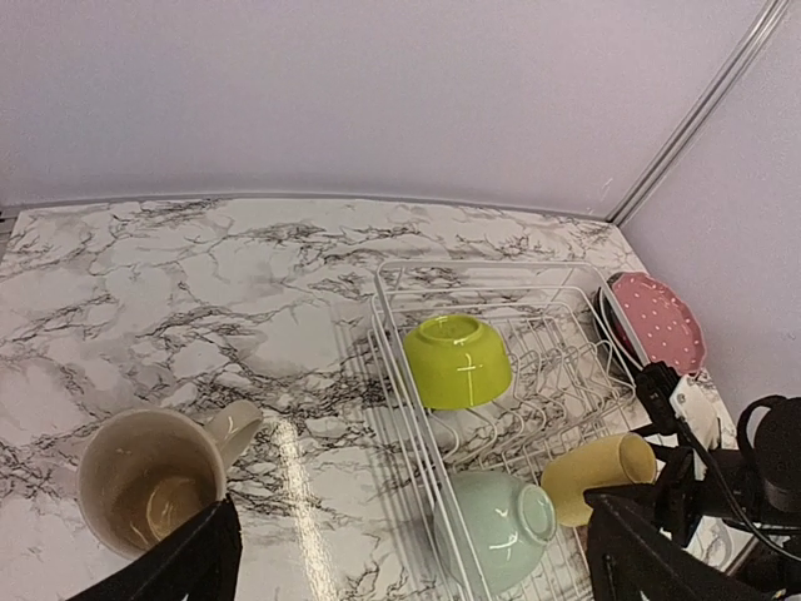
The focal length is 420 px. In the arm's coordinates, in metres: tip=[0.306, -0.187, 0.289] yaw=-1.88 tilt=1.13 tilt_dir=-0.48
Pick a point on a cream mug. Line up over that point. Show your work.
Cream mug: pixel (152, 468)
Where the gripper would land: (299, 568)
Offset right in the picture ≈ -0.128 m
Offset up in the picture ≈ 0.055 m
Picture right, in the arm's axes = (cos(yaw), sin(yaw)) = (cos(-1.88), sin(-1.88)) = (-0.304, -0.953)
Picture up, in the arm's axes = (-sin(yaw), cos(yaw)) = (0.953, -0.304)
Move = offset right * picture right + offset up * picture up = -0.128 * (-0.304, -0.953) + 0.055 * (0.953, -0.304) = (0.091, 0.105) m
Target = tip + move = (0.306, -0.187) + (0.091, 0.105) = (0.397, -0.082) m
Distance to move = sqrt(0.091^2 + 0.105^2) = 0.139 m
Lined up before the move (within 0.02 m)? 0.139 >= 0.02, so no
